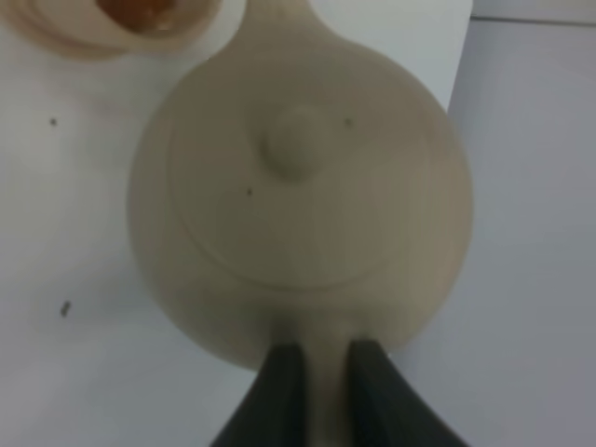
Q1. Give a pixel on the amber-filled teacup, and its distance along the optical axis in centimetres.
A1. 141,19, 20.5 centimeters

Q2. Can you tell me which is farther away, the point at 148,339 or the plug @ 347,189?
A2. No plug in view.

